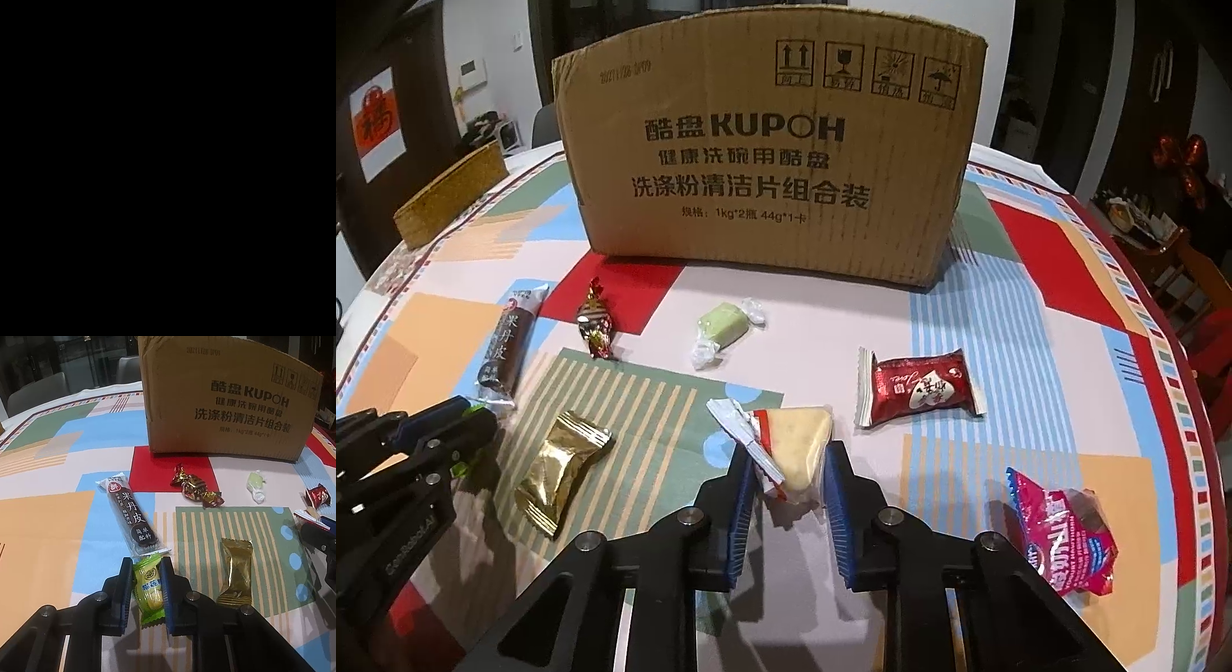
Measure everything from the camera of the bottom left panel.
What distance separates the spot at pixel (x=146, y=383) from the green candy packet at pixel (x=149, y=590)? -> I get 18.0 centimetres.
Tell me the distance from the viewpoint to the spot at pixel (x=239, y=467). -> That's 21.4 centimetres.
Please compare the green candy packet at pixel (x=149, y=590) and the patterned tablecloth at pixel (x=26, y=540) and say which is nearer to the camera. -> Pretty sure it's the green candy packet.
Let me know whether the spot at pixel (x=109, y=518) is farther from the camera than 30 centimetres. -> No.
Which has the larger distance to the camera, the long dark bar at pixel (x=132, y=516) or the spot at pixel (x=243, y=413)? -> That's the spot at pixel (x=243, y=413).
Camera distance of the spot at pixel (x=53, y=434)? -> Around 29.1 centimetres.
